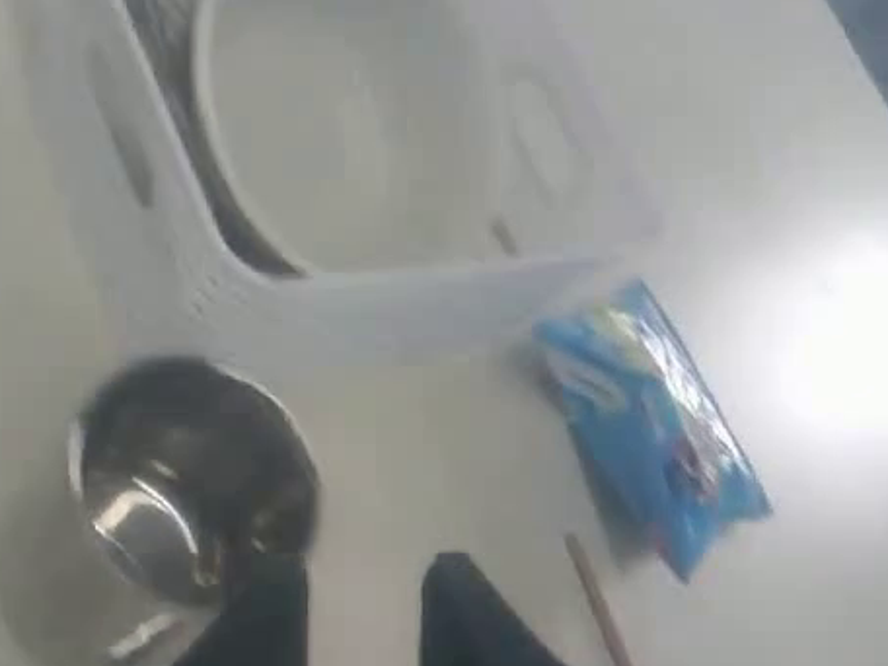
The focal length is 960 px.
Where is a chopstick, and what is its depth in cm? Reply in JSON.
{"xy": [616, 647], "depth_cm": 40.6}
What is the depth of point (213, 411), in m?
0.27
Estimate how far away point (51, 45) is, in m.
0.39
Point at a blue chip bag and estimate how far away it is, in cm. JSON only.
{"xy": [641, 409], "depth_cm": 41.8}
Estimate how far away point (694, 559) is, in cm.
40.8
